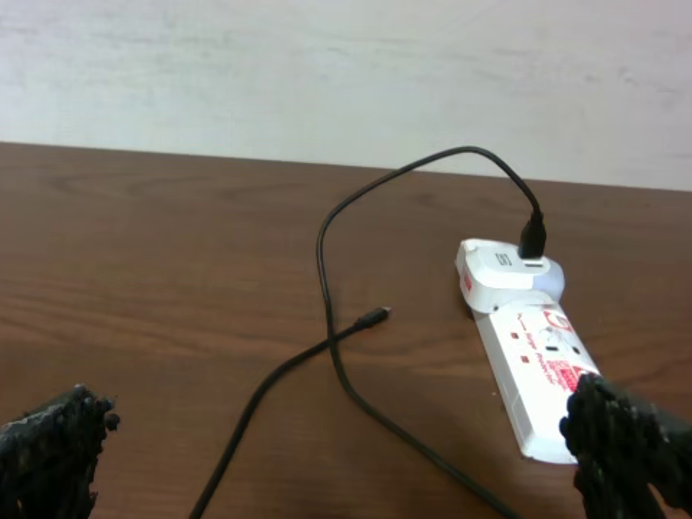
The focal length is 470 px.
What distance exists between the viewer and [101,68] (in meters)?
0.54

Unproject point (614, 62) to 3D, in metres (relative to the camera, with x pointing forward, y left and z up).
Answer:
(0.550, -0.310, 0.227)

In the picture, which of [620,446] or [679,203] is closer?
[620,446]

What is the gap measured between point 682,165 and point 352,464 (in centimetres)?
60.5

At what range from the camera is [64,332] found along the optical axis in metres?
0.33

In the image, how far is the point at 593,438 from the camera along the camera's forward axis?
83 millimetres

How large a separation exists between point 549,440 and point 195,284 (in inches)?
11.23

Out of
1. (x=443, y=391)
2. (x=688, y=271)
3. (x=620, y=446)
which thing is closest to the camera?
(x=620, y=446)

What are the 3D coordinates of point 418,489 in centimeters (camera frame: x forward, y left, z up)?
(26.5, -4.1, -12.9)

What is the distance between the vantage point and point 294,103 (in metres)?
0.57

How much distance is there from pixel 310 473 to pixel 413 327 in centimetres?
14.8

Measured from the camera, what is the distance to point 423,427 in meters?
0.30

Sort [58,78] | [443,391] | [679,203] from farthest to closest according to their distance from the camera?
[679,203] → [58,78] → [443,391]

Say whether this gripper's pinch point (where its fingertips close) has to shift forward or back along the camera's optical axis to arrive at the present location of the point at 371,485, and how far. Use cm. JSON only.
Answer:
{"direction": "forward", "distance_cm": 16.8}

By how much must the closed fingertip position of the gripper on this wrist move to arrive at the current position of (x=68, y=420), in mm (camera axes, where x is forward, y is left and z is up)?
(-12, 46, 5)

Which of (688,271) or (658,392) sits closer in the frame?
(658,392)

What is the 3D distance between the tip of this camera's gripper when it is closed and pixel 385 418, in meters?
0.21

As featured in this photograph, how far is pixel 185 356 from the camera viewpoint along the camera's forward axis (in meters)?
0.33

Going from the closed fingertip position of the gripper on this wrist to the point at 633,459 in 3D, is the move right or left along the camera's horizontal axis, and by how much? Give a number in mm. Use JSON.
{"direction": "right", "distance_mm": 49}

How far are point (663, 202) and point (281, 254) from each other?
19.75 inches

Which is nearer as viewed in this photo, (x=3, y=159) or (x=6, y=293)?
(x=6, y=293)

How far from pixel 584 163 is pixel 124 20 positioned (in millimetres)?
587

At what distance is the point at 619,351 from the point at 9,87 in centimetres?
71.4

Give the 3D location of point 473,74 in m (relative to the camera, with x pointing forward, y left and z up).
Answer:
(0.554, -0.149, 0.218)

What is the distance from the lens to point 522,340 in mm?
343

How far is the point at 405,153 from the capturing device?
60.6cm

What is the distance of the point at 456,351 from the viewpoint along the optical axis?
0.36m
